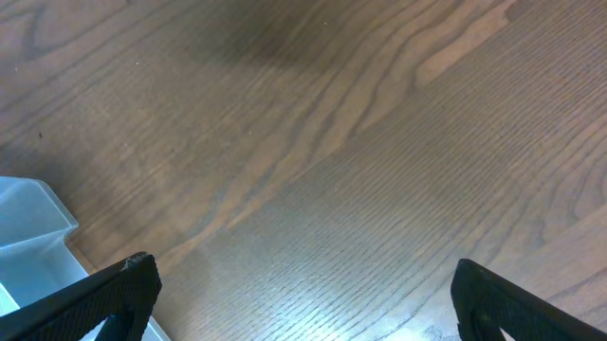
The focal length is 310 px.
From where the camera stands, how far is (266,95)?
29.0cm

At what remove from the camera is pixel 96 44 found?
0.982ft

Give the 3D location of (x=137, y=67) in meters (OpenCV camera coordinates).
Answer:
(-0.158, -0.099, 0.297)

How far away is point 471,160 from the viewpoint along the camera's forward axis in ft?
0.92

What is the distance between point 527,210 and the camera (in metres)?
0.28

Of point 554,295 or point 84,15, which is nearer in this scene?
point 554,295

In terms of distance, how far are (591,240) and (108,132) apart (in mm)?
459

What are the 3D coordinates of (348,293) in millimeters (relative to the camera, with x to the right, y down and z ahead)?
(44, 115, 284)

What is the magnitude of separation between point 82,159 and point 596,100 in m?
0.48

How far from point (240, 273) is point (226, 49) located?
0.698ft

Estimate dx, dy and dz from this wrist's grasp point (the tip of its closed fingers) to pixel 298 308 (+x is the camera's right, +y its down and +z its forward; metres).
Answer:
(-0.002, 0.095, 0.192)

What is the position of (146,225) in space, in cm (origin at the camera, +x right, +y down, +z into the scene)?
(-14.8, 5.5, 29.5)

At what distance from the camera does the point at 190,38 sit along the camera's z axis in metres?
0.29

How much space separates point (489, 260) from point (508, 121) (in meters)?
0.13

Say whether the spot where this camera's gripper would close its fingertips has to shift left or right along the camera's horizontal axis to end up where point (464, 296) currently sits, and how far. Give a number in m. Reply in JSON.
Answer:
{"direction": "right", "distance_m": 0.047}

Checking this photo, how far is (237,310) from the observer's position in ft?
0.95

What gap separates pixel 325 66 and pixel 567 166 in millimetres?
236

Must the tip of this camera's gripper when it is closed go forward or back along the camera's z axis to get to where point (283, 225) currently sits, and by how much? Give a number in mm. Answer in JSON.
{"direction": "forward", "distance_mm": 193}

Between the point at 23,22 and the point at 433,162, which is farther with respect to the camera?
the point at 23,22

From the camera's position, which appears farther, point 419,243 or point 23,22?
point 23,22

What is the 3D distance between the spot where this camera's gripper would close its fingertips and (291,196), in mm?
193

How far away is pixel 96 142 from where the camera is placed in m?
0.30

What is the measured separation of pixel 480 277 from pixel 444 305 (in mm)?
237

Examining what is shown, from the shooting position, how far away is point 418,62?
28.2cm

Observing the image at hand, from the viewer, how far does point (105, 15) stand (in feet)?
0.98
